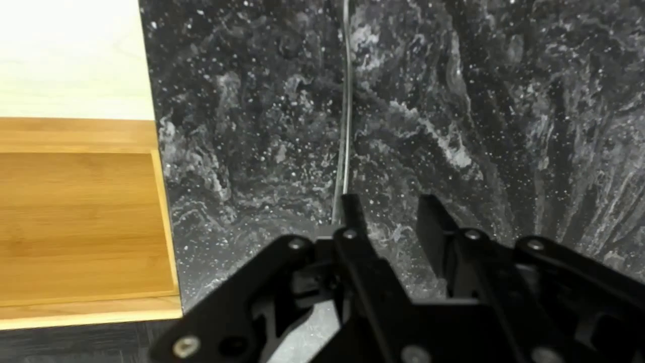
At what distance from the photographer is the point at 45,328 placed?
1.343 meters

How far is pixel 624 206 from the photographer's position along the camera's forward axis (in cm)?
27.1

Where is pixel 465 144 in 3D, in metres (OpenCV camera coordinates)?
(0.086, -0.023, 0.225)

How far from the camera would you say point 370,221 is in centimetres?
24.1

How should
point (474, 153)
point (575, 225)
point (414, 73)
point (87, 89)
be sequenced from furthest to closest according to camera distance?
1. point (87, 89)
2. point (575, 225)
3. point (474, 153)
4. point (414, 73)

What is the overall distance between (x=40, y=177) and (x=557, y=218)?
0.435m

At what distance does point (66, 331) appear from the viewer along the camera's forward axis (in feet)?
4.476

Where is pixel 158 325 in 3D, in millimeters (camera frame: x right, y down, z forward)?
(-640, 552, 1425)

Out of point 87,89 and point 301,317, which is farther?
point 87,89

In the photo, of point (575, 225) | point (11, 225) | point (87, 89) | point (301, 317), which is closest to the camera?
point (301, 317)

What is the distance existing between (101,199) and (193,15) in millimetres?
263

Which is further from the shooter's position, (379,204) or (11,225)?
(11,225)

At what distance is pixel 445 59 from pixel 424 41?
16 millimetres

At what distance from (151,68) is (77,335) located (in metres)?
1.595

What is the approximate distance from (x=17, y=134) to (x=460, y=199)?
1.109 ft

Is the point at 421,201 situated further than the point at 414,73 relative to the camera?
No

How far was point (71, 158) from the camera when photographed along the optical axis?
33.6cm

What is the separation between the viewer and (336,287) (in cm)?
12.1

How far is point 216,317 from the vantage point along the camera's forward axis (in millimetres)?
88

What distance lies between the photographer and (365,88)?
0.652ft

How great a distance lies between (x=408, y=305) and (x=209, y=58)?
149 mm

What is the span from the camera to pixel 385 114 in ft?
0.681

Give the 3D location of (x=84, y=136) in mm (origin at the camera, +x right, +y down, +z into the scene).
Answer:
(-192, -36, 296)
